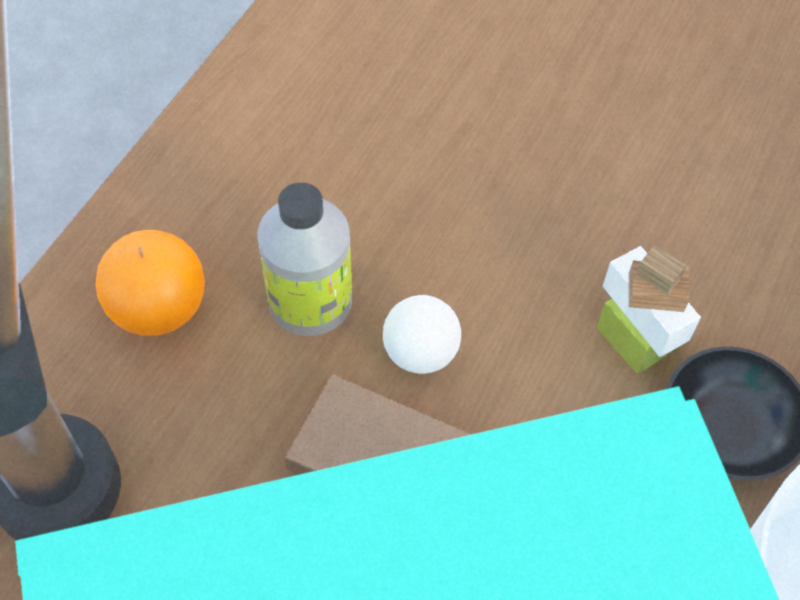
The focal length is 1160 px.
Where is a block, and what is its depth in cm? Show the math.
Position in the image: (660, 270)
Endpoints: (643, 258), (678, 281)
Size in pixels = sqrt((678 - 643)^2 + (281 - 258)^2) = 42 px
Real size: about 2.8 cm
Distance = focal length * real size / size in pixels = 1160 * 2.8 / 42 = 77.3 cm
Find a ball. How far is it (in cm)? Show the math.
Position in the image: (421, 334)
Endpoints: (383, 334), (460, 334)
Size in pixels = 460 - 383 = 77 px
Real size: about 5.5 cm
Distance = focal length * real size / size in pixels = 1160 * 5.5 / 77 = 82.9 cm
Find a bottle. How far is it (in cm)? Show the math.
Position in the image: (306, 261)
Endpoints: (262, 265), (349, 252)
Size in pixels = sqrt((349 - 262)^2 + (265 - 252)^2) = 88 px
Real size: about 6.1 cm
Distance = focal length * real size / size in pixels = 1160 * 6.1 / 88 = 80.4 cm
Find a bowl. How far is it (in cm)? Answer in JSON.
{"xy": [744, 409], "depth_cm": 84.4}
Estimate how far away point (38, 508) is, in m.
0.765
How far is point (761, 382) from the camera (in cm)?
84.7
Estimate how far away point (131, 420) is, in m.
0.837
